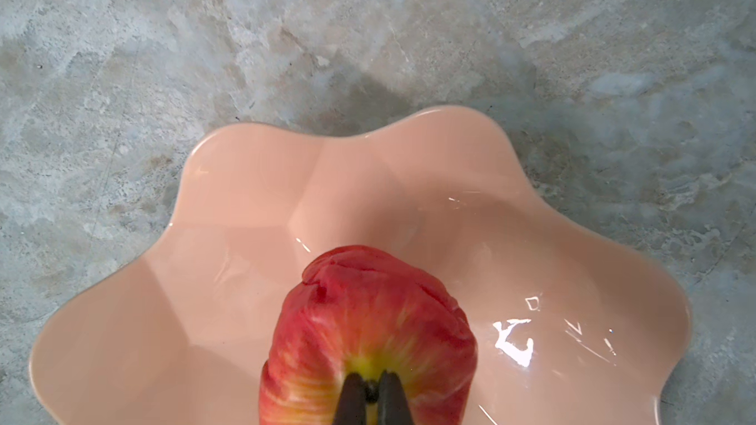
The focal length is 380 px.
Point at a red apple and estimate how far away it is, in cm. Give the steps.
Location: (368, 317)
Edge pixels: (271, 345), (464, 404)
Span in pixels = √((464 − 271)² + (404 − 345)²) = 202 px
True span ≈ 5.5 cm
Depth = focal length × true span / span in pixels = 380 × 5.5 / 202 = 10.3 cm
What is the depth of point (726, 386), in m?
0.20
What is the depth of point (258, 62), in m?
0.22
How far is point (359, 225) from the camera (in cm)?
18.2
